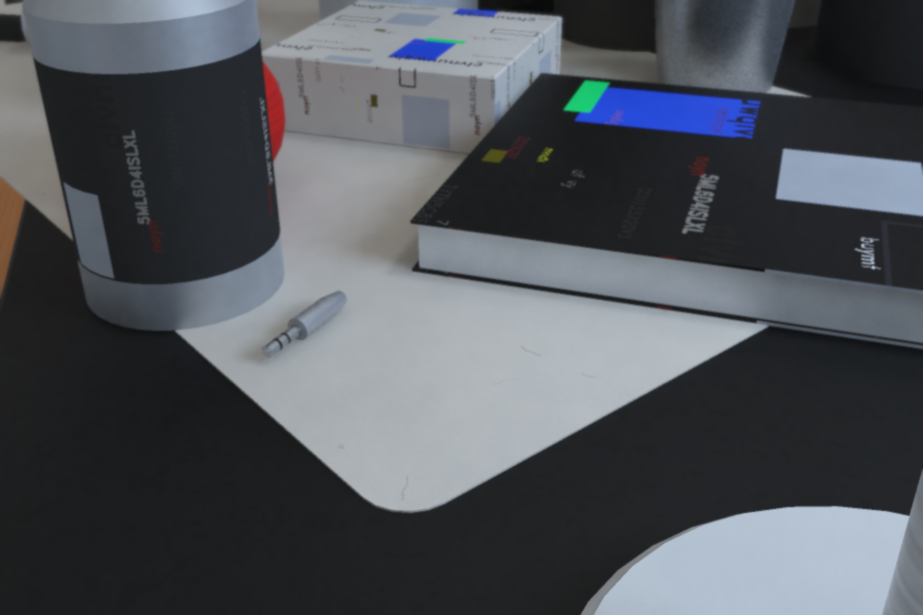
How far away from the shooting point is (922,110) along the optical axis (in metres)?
0.395

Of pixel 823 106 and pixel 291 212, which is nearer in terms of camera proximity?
pixel 291 212

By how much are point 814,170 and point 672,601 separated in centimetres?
20.8

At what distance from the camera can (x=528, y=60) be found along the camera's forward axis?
16.72 inches

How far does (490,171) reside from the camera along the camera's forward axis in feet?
1.126

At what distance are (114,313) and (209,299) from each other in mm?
28

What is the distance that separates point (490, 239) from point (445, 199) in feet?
0.088

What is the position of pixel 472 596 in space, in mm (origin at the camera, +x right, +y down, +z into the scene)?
(2, 57, 200)

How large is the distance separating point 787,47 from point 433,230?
1.038ft

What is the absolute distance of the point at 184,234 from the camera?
0.274 m

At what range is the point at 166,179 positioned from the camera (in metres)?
0.266

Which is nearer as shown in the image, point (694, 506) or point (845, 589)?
point (845, 589)

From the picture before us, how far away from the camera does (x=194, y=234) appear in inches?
10.85

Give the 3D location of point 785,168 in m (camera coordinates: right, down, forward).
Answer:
(0.111, -0.047, 0.344)

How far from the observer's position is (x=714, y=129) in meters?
0.378

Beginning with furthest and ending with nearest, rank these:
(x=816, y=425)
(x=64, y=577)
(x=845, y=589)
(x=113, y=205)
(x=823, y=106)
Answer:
(x=823, y=106) > (x=113, y=205) > (x=816, y=425) > (x=64, y=577) > (x=845, y=589)

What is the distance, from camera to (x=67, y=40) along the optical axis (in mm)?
248

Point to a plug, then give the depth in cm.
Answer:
(307,322), 28.0 cm
